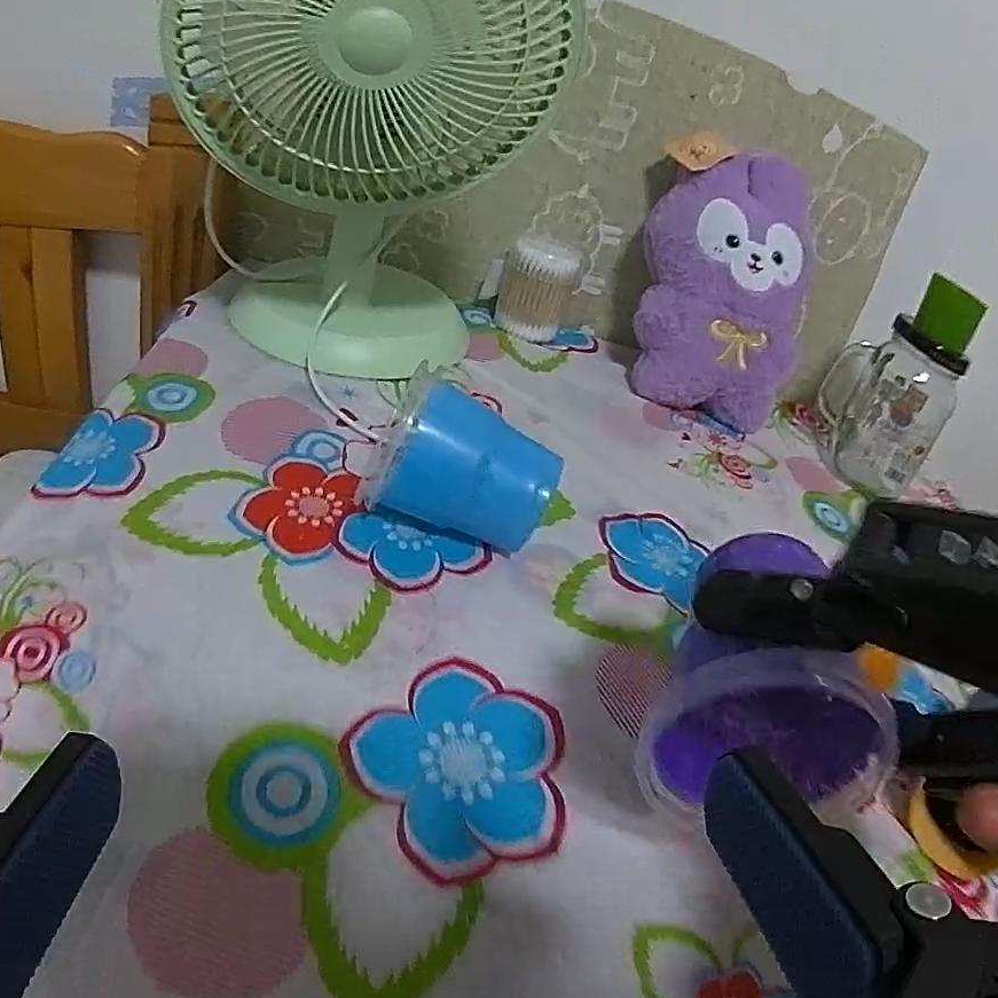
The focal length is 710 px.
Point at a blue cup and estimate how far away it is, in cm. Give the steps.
Location: (465, 473)
Opposite edges: (402, 440), (543, 513)
Size in pixels = sqrt((543 - 402)^2 + (513 - 440)^2) = 159 px
Physical size: about 7.1 cm
Distance = focal length * physical size / size in pixels = 710 * 7.1 / 159 = 31.7 cm
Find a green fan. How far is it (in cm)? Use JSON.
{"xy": [368, 84], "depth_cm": 28.8}
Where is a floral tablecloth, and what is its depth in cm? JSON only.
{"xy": [288, 657], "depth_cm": 27.2}
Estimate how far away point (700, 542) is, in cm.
38.5
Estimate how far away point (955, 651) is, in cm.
11.3
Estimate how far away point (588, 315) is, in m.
0.575
